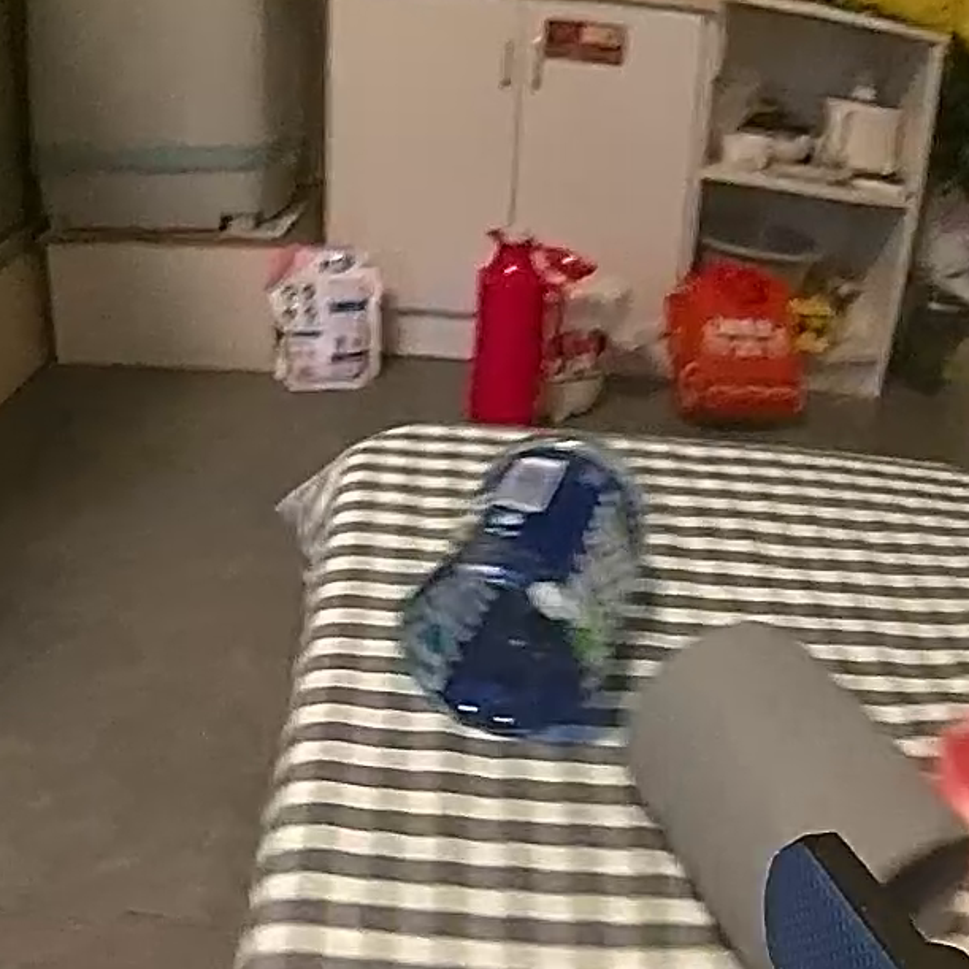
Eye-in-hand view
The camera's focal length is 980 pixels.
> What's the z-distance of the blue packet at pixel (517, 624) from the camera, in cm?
about 30.3 cm
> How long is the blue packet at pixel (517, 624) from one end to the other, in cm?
about 11.0 cm
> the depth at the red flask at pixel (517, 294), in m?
about 1.486 m
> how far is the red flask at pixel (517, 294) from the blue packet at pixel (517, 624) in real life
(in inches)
about 50.3 in
